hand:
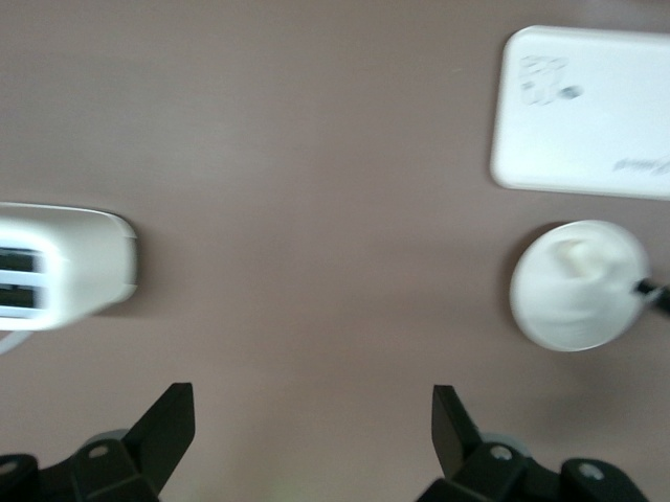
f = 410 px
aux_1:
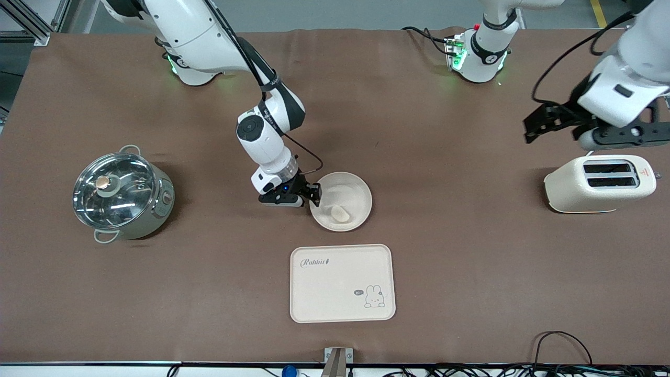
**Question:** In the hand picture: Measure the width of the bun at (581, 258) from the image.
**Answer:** 8.8 in

